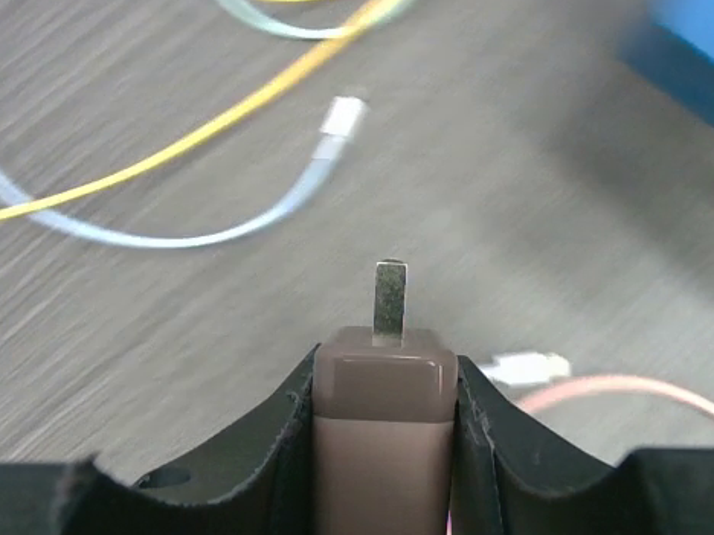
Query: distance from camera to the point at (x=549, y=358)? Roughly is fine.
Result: It's 19 cm away.
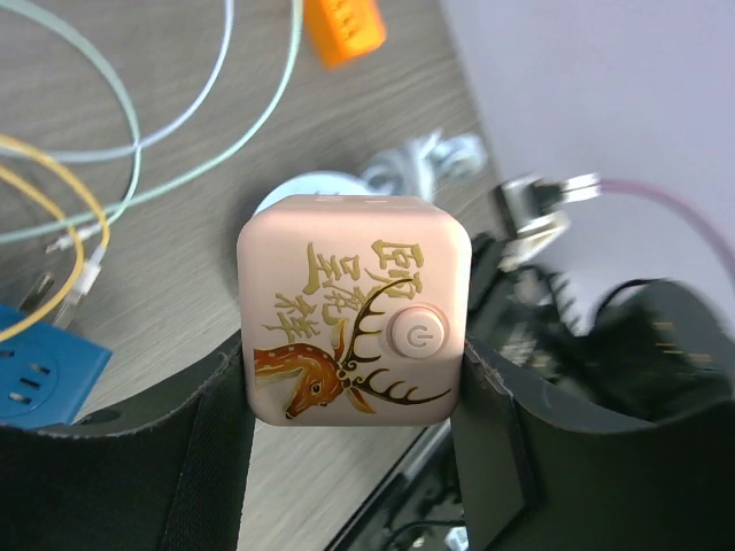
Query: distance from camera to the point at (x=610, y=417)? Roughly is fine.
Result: It's 7 cm away.
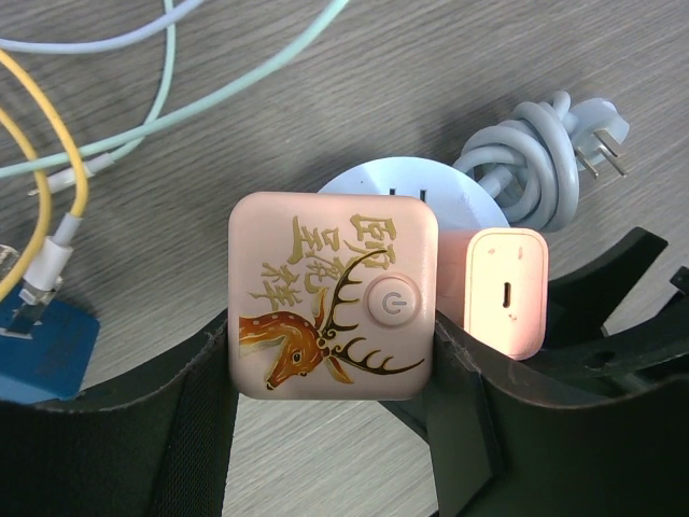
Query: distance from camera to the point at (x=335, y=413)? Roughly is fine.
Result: It's 23 cm away.
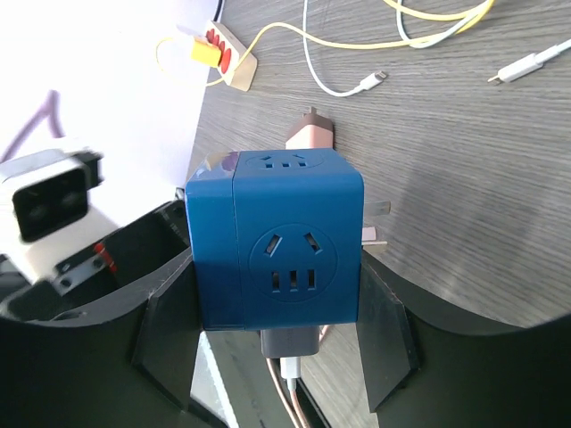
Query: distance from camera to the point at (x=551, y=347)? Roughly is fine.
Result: It's 4 cm away.
